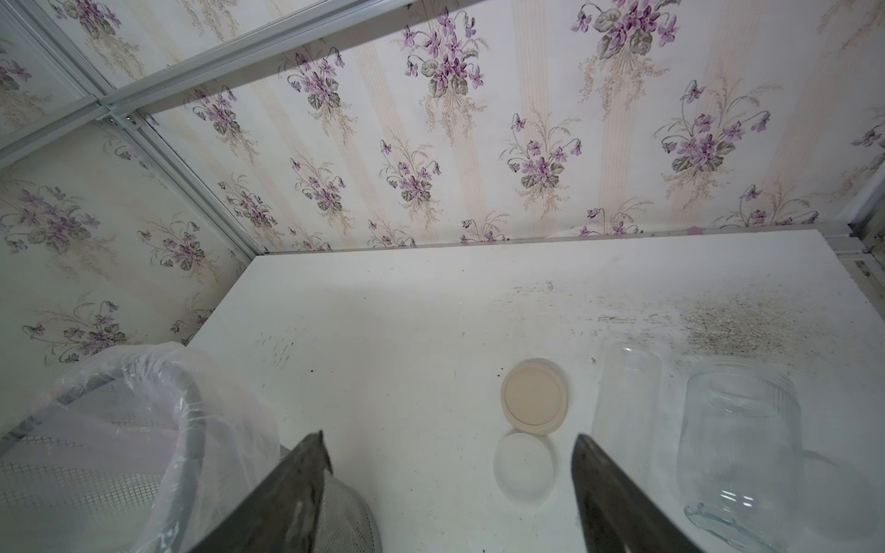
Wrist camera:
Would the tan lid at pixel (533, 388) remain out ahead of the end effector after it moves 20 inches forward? no
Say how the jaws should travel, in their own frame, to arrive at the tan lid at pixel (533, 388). right: 4.3 inches; down: 8.4 inches; forward: 9.3 inches
